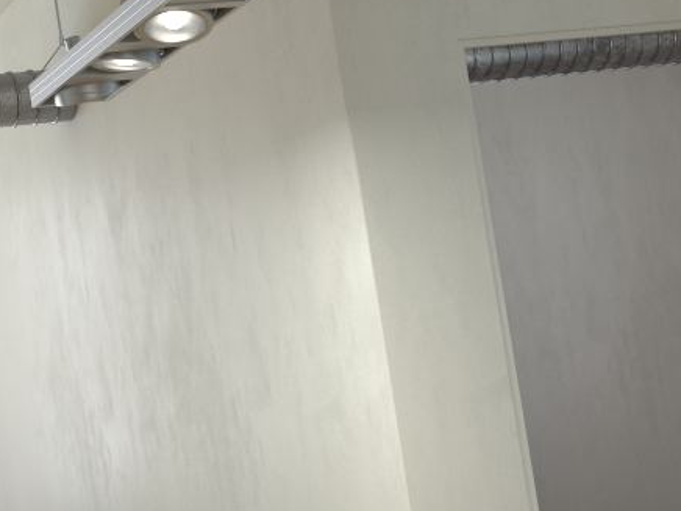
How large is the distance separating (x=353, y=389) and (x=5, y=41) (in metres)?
4.48

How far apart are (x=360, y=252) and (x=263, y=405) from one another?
45.8 inches

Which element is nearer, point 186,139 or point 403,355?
point 403,355

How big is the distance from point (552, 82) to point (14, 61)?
4.75m

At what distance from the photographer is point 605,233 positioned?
11.7 m

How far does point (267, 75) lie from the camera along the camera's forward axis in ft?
20.6

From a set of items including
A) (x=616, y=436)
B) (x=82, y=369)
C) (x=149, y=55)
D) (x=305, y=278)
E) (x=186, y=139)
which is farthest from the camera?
(x=616, y=436)

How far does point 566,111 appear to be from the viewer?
12.0m

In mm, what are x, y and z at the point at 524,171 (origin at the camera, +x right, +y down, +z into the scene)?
(1442, -677, 12469)

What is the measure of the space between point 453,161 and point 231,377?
1603 mm

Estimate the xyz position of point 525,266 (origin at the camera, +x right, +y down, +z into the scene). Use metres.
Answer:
(1.48, 0.11, 12.56)

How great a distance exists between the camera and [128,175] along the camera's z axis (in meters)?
7.69

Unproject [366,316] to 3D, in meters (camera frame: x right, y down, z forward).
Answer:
(0.10, 0.24, 5.80)

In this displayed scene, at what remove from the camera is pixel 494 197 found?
12828mm

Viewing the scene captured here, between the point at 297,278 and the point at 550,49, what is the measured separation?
422 cm

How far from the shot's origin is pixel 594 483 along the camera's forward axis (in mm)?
12089

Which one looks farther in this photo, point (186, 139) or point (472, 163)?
point (186, 139)

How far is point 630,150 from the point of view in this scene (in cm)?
1145

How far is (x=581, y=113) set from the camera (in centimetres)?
1184

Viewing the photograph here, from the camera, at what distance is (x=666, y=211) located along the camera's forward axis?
11200 mm

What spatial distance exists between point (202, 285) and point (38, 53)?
2500mm

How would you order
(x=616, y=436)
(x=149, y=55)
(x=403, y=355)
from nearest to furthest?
1. (x=149, y=55)
2. (x=403, y=355)
3. (x=616, y=436)

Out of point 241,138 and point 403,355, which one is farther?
point 241,138
